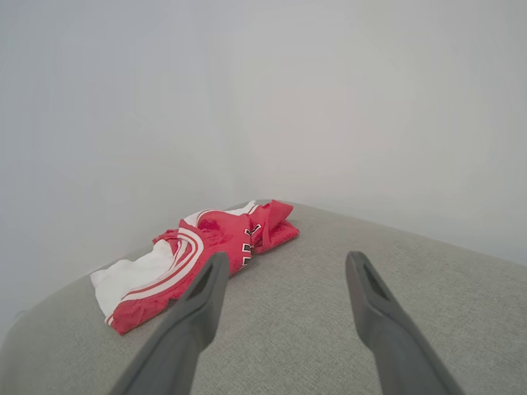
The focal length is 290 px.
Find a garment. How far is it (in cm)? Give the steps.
Pixel: (138, 284)
Endpoints: (99, 306), (285, 203)
Size in the image = √((285 - 99)² + (306 - 203)²) = 213 px
Actual size ≈ 27.9 cm
Depth = focal length × actual size / size in the image = 290 × 27.9 / 213 = 38.0 cm
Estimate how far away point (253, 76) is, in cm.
71.6
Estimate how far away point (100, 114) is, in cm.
82.5
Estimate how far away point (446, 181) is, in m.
0.476
